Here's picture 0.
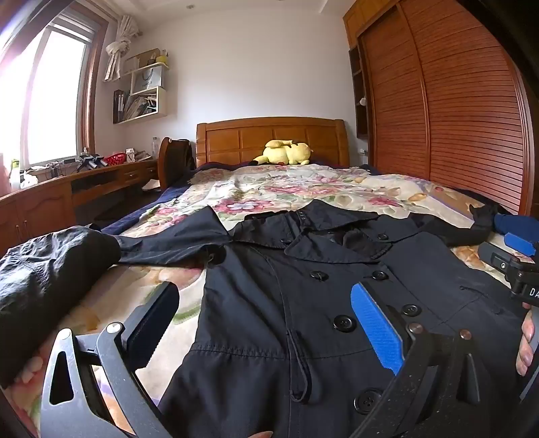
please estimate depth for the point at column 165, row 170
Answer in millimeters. 1127 millimeters
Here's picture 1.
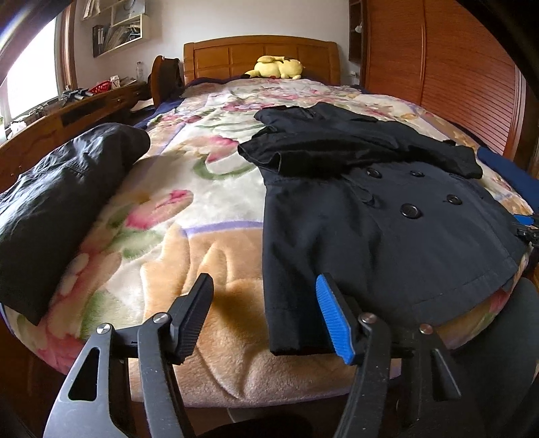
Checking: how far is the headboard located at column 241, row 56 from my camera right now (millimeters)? 1318 millimeters
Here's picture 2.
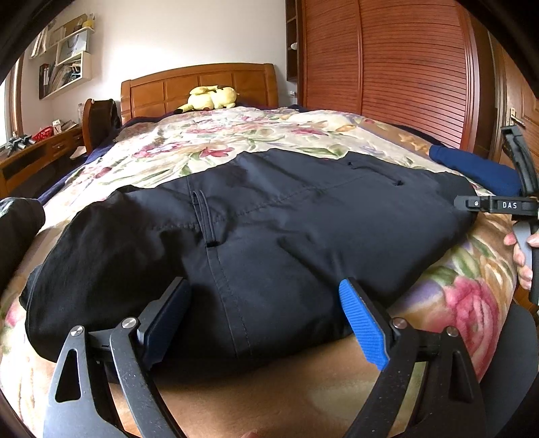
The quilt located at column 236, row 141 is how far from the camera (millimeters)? 574 millimeters
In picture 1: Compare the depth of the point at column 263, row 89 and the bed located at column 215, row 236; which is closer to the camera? the bed located at column 215, row 236
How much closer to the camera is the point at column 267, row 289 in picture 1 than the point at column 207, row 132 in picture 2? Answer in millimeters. 691 millimeters
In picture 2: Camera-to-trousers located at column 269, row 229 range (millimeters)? 159 millimeters
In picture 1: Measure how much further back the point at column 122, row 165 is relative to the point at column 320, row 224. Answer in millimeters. 112 millimeters
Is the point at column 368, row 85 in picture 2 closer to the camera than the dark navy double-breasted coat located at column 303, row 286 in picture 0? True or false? false
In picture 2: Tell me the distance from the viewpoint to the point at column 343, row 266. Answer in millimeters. 126 millimeters
